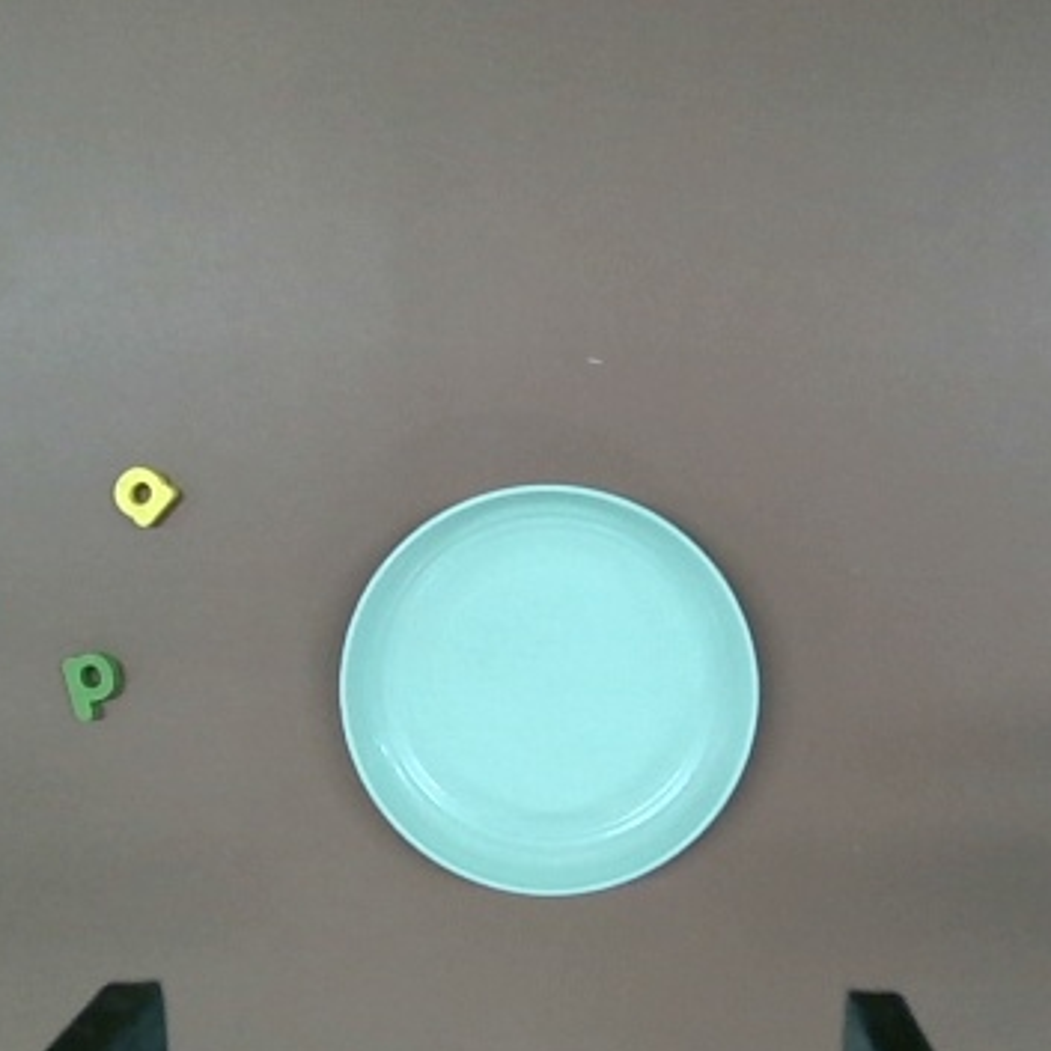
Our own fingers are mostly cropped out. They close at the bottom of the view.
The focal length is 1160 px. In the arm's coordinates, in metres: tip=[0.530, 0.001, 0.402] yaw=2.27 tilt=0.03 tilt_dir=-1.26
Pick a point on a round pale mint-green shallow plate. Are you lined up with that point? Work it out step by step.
Round pale mint-green shallow plate: at (546, 674)
Where the gripper would land: (586, 634)
Gap right in the picture ≈ -0.020 m
Gap up in the picture ≈ -0.019 m
Picture right, in the arm's axes = (cos(yaw), sin(yaw)) = (cos(2.27), sin(2.27)) = (-0.644, 0.765)
Picture up, in the arm's axes = (-sin(yaw), cos(yaw)) = (-0.765, -0.644)
Move = gap right · picture right + gap up · picture up = -0.020 · (-0.644, 0.765) + (-0.019) · (-0.765, -0.644) = (0.027, -0.003) m
New position = tip + move = (0.530, 0.001) + (0.027, -0.003) = (0.557, -0.002) m
Distance to move = √(0.027² + (-0.003)²) = 0.027 m
Lined up (within 0.02 m)? 0.027 ≥ 0.02, so no
